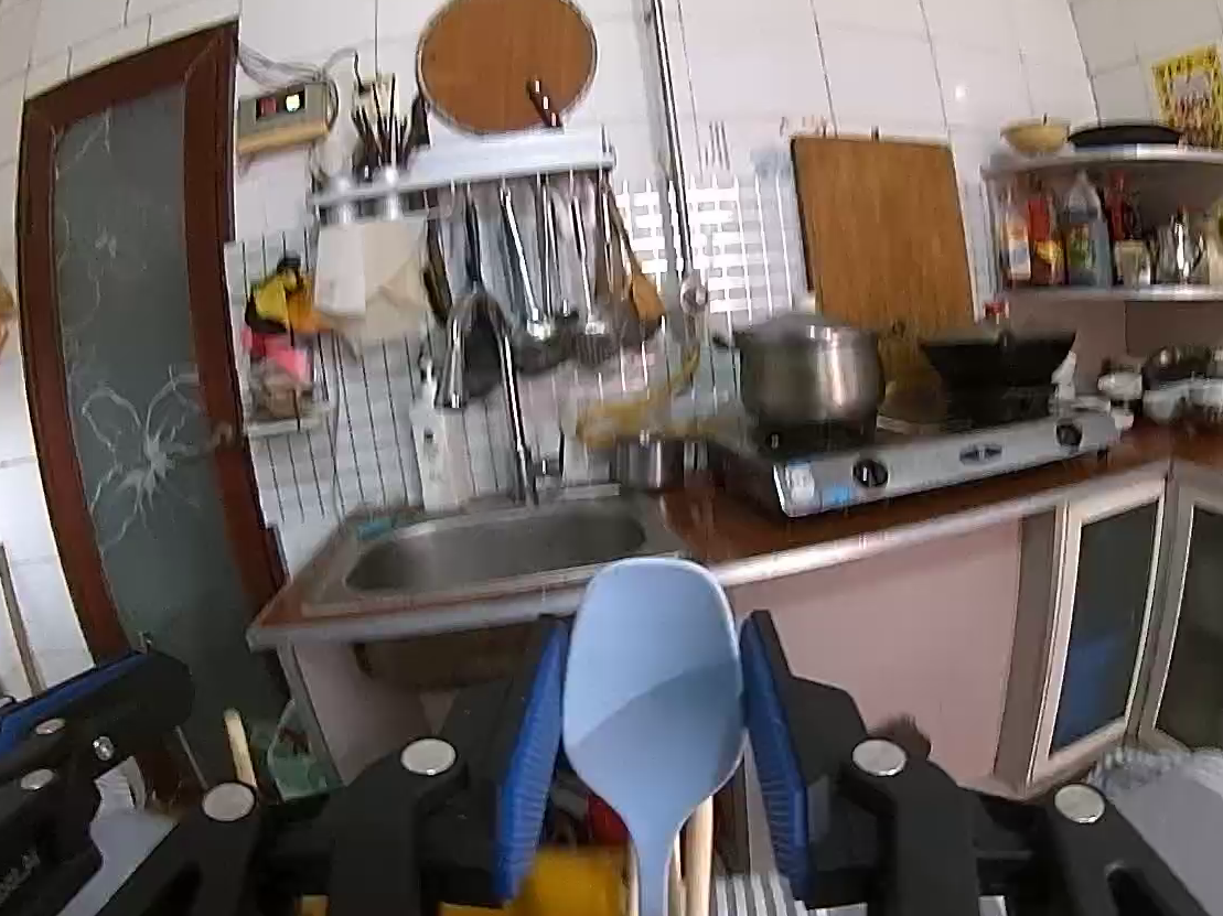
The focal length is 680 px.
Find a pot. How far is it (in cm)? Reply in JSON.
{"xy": [803, 368], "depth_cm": 103.2}
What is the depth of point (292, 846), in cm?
6.0
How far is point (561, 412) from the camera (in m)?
1.30
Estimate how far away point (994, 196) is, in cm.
147.8
